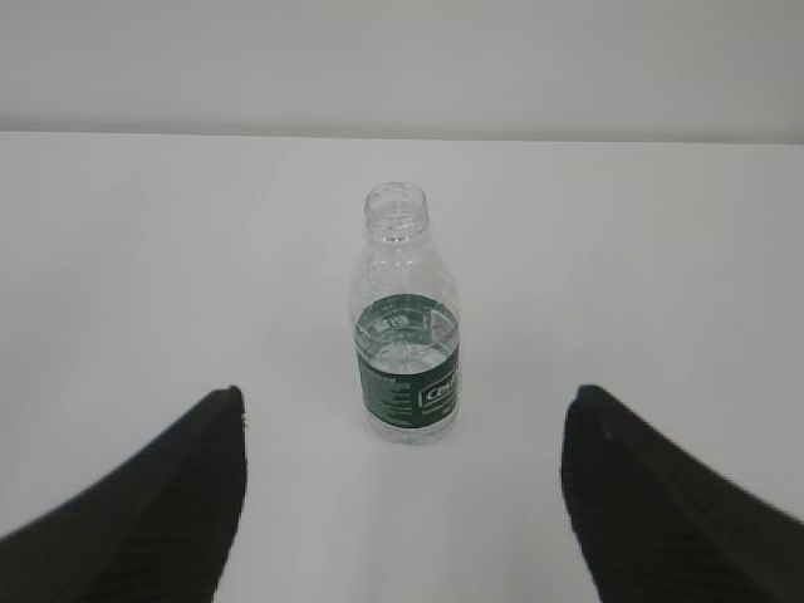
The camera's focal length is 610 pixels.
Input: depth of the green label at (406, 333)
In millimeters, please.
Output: 312 mm
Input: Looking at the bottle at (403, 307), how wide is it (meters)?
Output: 0.056 m
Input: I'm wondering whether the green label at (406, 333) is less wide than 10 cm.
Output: Yes
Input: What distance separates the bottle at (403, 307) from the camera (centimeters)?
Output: 30.5 cm
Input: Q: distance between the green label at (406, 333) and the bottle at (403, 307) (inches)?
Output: 0.6 in
